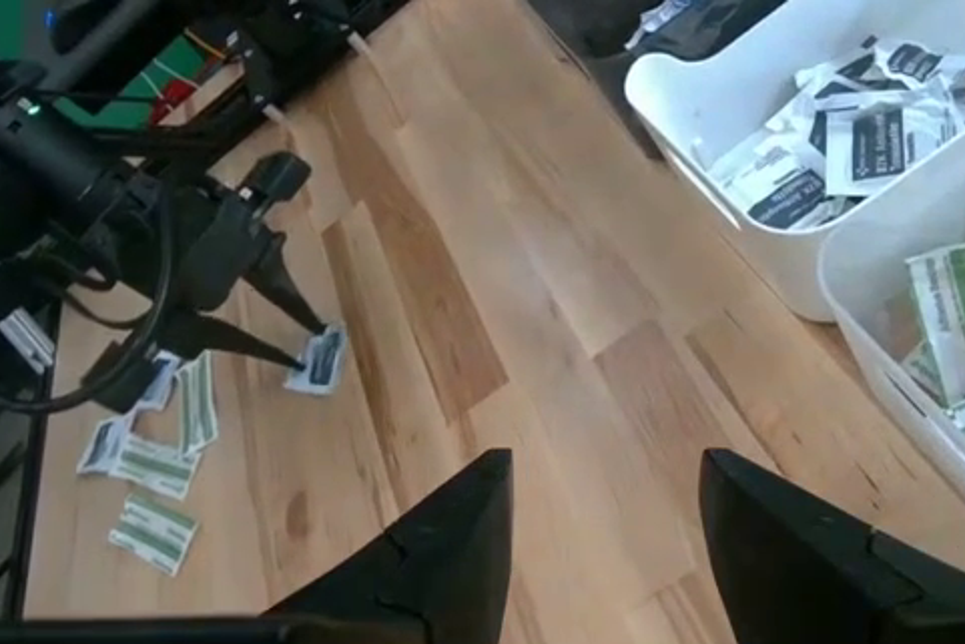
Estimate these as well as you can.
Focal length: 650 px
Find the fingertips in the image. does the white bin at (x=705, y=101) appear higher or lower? higher
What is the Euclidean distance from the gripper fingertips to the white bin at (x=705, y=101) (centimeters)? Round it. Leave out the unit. 27
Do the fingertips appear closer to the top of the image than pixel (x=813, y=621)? yes
